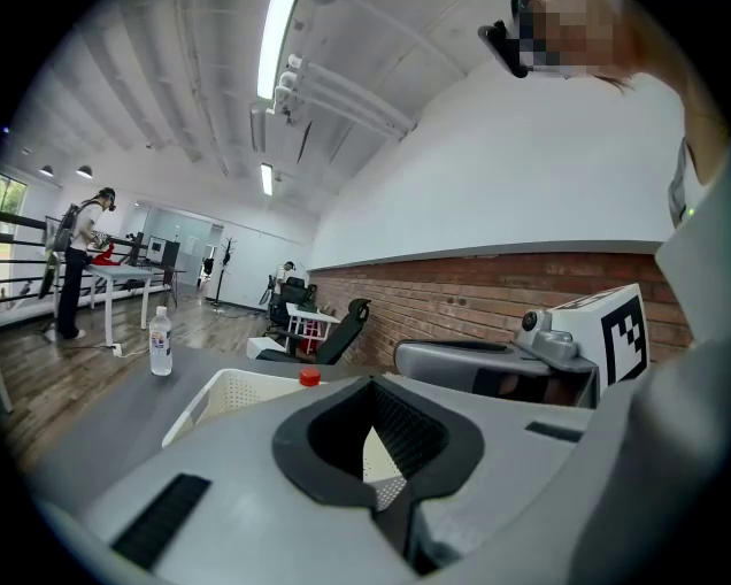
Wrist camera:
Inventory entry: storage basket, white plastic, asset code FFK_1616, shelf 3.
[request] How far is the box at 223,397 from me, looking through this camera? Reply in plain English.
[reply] I'd estimate 0.28 m.
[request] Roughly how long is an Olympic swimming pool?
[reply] An Olympic swimming pool is 50 metres long.
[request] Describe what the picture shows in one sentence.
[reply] A wide-angle view from a grey gripper shows a table with a clear bottle and a pale basket, in a bright room with a brick and white wall, office chairs and people in the background.
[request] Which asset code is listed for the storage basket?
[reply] The storage basket's asset code is FFK_1616.
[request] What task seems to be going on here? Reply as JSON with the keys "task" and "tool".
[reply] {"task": "handling items at a table with a basket", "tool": "gripper"}
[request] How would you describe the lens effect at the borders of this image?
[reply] The image has fisheye distortion, with dark, rounded corners.
